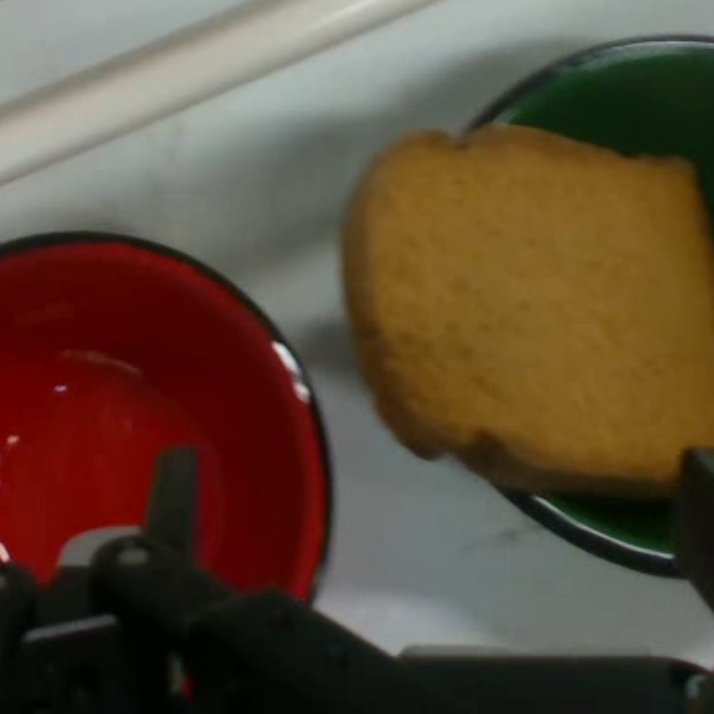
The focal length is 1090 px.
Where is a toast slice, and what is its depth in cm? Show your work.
Pixel: (532, 282)
Endpoints: (498, 126), (577, 489)
Span in the image = sqrt((577 - 498)**2 + (489 - 126)**2) = 371 px
Actual span ~ 10.4 cm
Distance = focal length * actual span / span in the image = 1090 * 10.4 / 371 = 30.6 cm
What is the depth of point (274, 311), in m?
0.386
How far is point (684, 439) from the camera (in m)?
0.316
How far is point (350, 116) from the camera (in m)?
0.400
